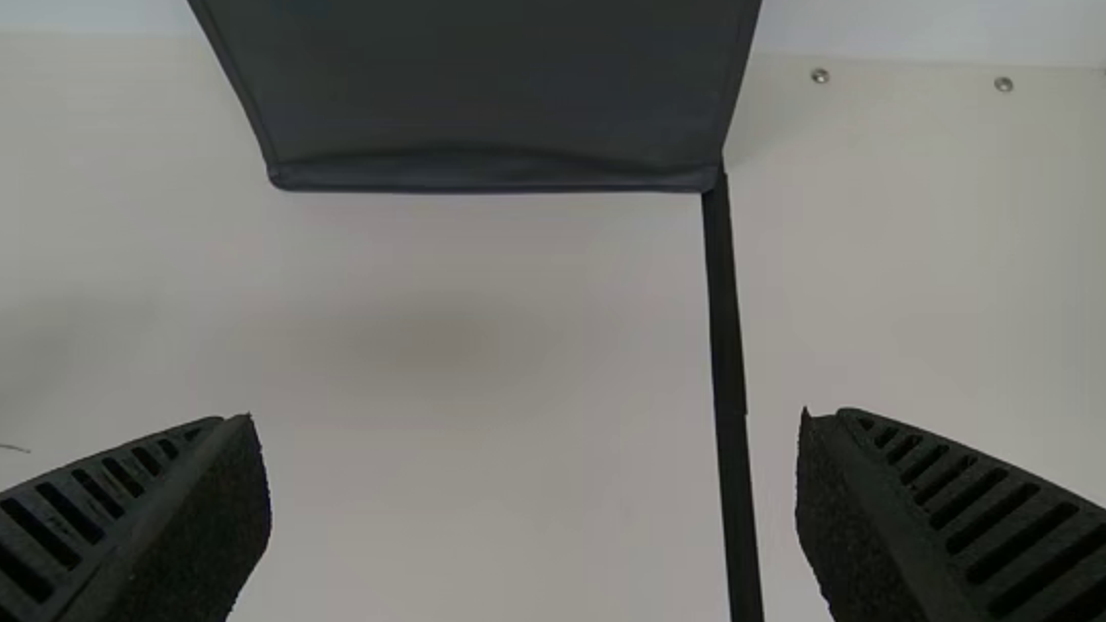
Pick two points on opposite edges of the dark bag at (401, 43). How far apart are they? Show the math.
True size ≈ 28.9 cm
Opposite edges: (212, 43), (749, 43)
Size in the image = 749 − 212 = 537 px
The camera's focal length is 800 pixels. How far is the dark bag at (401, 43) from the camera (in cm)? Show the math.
Distance = focal length × true size / size in the image = 800 × 28.9 / 537 = 43.1 cm
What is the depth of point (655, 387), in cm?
47.6
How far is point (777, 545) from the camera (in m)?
0.44
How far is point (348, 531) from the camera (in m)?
0.43
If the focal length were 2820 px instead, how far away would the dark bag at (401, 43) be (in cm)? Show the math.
Distance = focal length × true size / size in the image = 2820 × 28.9 / 537 = 151.8 cm
